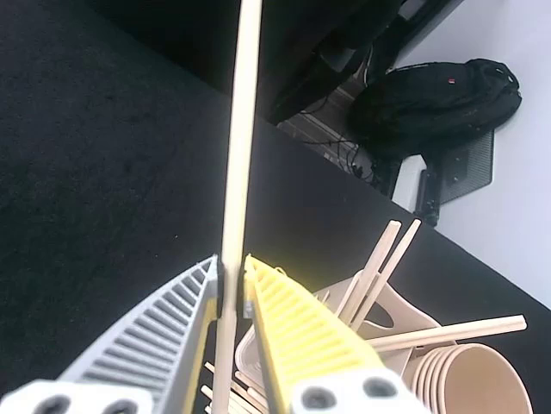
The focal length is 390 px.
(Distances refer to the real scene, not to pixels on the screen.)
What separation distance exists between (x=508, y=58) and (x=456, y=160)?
340mm

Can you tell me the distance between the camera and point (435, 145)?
1264 millimetres

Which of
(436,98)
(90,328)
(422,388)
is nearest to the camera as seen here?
(422,388)

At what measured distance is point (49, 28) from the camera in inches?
16.52

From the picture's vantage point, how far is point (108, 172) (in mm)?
385

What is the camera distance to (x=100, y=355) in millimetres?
84

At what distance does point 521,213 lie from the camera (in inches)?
37.62

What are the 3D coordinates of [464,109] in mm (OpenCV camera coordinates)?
(590, -271, 1166)

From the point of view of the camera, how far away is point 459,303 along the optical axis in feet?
1.62

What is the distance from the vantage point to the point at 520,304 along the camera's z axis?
1.755 feet

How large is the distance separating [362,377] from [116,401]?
0.05 metres

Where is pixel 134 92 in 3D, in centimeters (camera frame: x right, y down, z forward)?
(-14.3, -11.9, 42.9)

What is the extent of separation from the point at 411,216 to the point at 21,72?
1.573ft

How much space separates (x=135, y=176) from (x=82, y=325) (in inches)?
5.78

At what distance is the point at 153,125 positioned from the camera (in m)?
0.42

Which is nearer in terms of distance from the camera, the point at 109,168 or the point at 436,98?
the point at 109,168

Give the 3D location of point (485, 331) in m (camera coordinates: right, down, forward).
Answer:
(0.148, 0.088, 0.265)

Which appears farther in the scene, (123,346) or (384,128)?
(384,128)

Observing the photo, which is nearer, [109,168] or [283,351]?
[283,351]

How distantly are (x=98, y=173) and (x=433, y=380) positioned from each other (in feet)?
1.08

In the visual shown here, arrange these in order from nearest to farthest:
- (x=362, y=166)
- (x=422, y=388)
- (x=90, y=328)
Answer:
1. (x=422, y=388)
2. (x=90, y=328)
3. (x=362, y=166)

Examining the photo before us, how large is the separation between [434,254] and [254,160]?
0.869ft

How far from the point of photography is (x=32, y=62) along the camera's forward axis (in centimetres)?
39.8
